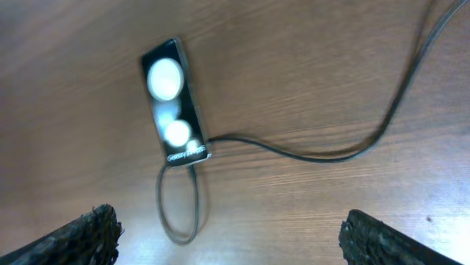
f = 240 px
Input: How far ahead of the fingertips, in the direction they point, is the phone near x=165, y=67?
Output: approximately 10.0 in
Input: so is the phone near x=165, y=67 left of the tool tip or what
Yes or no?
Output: yes
